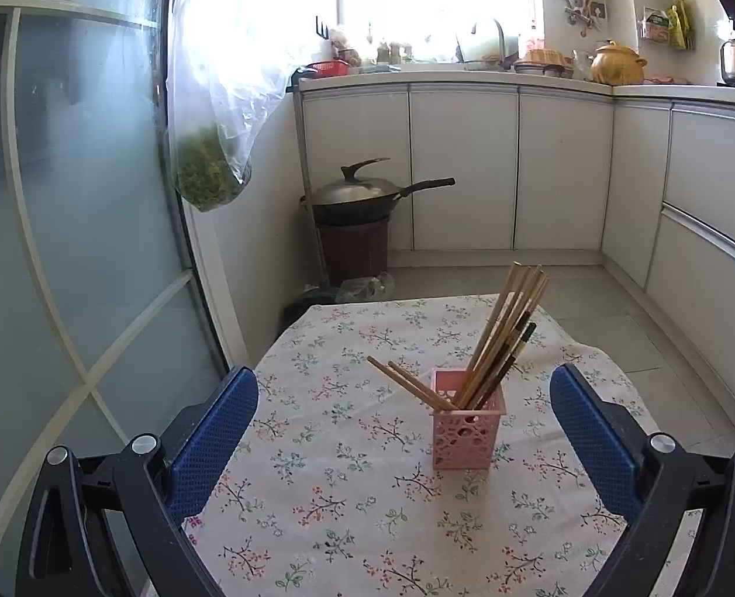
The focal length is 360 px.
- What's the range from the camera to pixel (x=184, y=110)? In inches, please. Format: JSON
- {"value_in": 13.3}
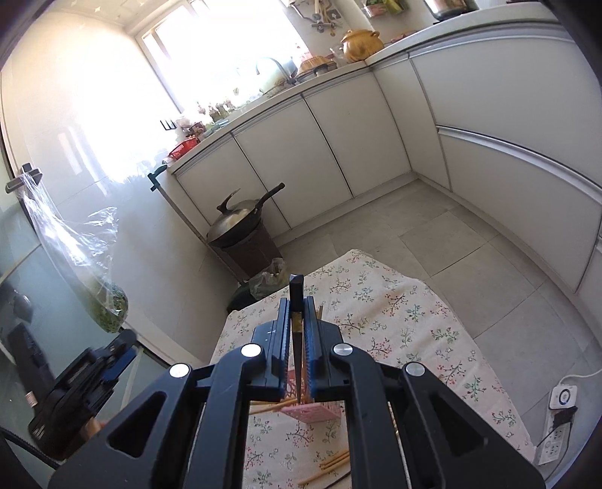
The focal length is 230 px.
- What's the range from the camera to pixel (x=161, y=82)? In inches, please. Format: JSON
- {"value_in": 50.3}
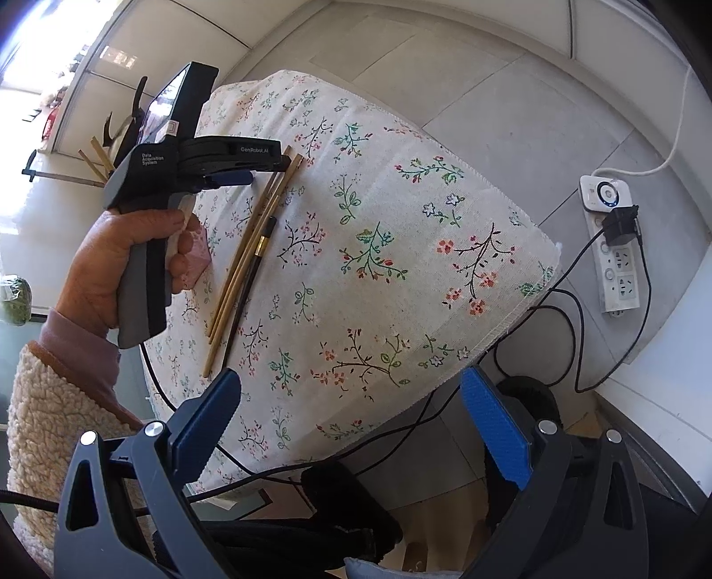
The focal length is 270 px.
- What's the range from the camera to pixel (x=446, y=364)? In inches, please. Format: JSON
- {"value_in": 6.8}
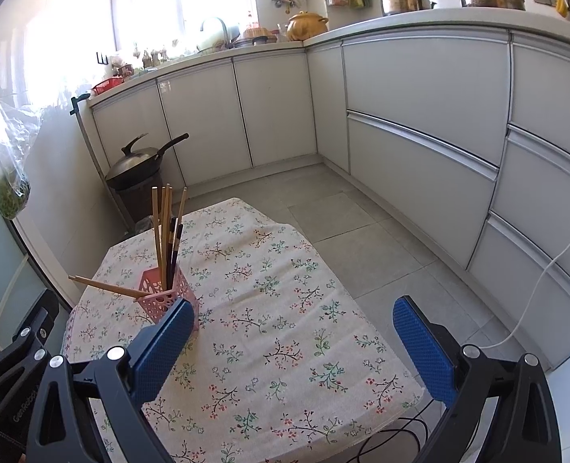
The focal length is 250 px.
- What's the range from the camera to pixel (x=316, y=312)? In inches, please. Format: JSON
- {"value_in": 14.9}
